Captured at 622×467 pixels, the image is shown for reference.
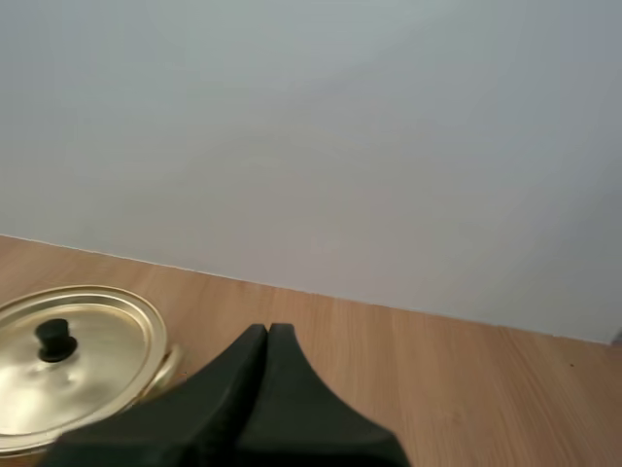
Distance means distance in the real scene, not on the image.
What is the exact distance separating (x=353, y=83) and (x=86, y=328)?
1.154 feet

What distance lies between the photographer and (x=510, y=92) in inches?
15.14

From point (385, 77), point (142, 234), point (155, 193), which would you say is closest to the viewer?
point (385, 77)

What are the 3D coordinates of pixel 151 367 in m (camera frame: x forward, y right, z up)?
(0.310, -0.134, -0.108)

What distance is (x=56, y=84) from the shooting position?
0.429m

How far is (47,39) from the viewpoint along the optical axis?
0.405 metres

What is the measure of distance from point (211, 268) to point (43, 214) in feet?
0.811

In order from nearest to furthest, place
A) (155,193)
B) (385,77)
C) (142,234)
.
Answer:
(385,77) < (155,193) < (142,234)

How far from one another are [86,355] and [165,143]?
0.838 ft

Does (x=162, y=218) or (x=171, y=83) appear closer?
(x=171, y=83)

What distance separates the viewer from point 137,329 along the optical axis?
35.3 centimetres

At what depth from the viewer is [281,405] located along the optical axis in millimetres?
67

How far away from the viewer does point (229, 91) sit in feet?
1.357

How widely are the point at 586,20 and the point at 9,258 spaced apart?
0.727 m

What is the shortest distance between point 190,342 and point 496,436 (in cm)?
34.2

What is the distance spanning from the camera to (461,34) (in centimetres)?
36.3

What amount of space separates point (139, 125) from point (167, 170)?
0.060 m

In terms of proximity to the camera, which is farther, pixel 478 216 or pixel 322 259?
pixel 322 259

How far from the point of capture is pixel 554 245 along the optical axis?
1.524 feet

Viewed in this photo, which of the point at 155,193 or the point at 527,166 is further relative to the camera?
the point at 155,193

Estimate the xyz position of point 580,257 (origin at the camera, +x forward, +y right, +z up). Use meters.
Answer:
(0.468, 0.336, -0.025)

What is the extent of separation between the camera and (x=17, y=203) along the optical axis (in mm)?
521

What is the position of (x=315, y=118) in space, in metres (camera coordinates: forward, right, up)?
(0.419, 0.002, 0.133)
